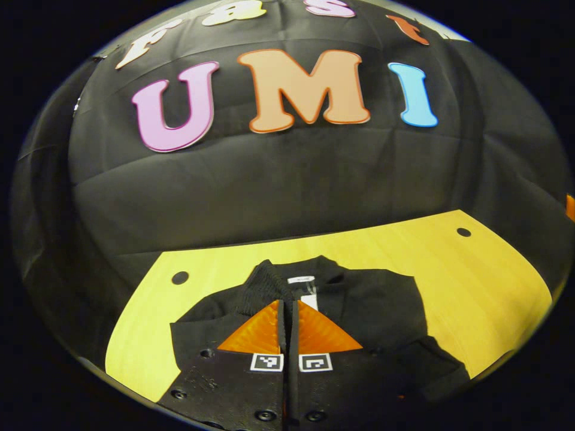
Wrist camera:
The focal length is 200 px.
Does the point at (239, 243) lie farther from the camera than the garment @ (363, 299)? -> yes
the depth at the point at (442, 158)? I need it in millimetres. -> 416 millimetres
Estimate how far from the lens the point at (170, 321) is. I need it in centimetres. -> 26.7 centimetres
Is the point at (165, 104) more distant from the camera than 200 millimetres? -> yes
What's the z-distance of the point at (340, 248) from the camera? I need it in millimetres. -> 446 millimetres
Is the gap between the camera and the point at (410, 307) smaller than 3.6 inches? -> no
